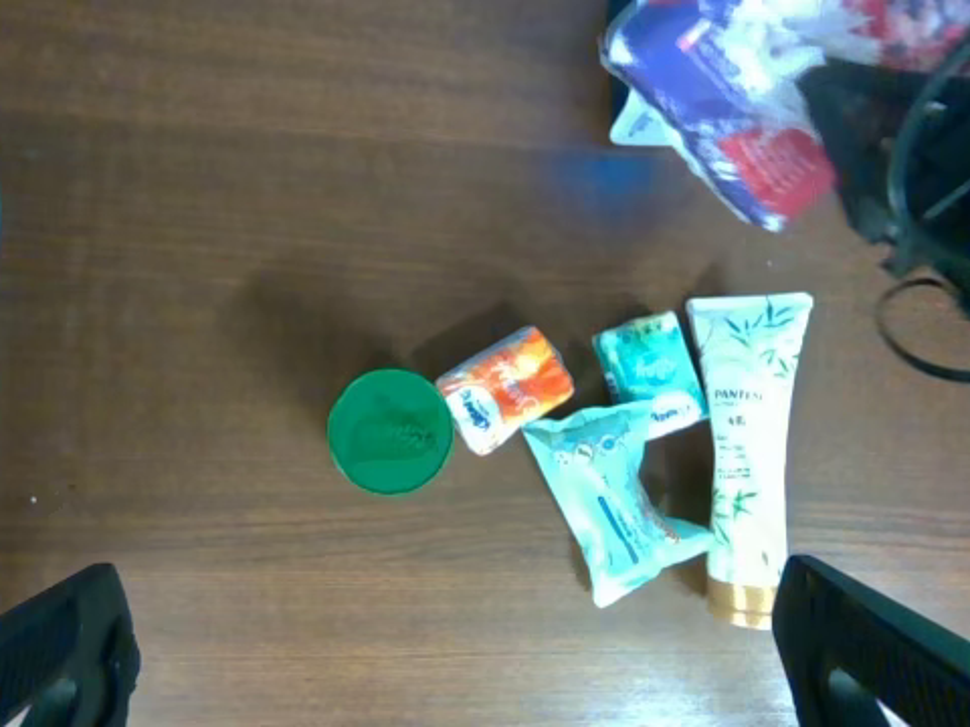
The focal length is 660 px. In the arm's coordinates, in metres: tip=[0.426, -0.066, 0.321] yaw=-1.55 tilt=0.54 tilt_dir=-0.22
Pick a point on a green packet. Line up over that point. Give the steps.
Green packet: pixel (587, 447)
Where the gripper would land: (389, 461)
Error right in the picture ≈ 0.121 m
Error up in the picture ≈ 0.004 m
Picture right, in the arm's axes = (cos(yaw), sin(yaw)) = (cos(-1.55), sin(-1.55)) = (0.021, -1.000)
Picture up, in the arm's axes = (-sin(yaw), cos(yaw)) = (1.000, 0.021)
Move = error right × picture right + error up × picture up = 0.121 × (0.021, -1.000) + 0.004 × (1.000, 0.021) = (0.007, -0.121) m
Target = tip + move = (0.426, -0.066) + (0.007, -0.121) = (0.433, -0.187) m
Length of the move = √(0.007² + (-0.121)²) = 0.121 m
Already lined up (within 0.02 m)? 0.121 ≥ 0.02, so no
